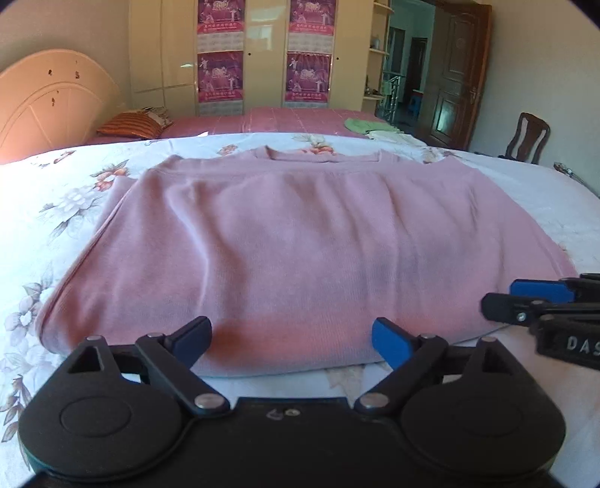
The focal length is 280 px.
the pink ribbed knit sweater at (300,233) distance from lens: 207 mm
depth of the point at (364,247): 201 mm
the pink ribbed knit sweater at (300,233) distance from the point at (228,348): 100 mm
the point at (496,317) z distance from camera: 146 mm
the point at (364,247) → the point at (249,96) length: 2292 mm
Euclidean the point at (492,178)–the point at (496,317): 361 mm
farther one between the point at (419,117) and the point at (249,96): The point at (419,117)
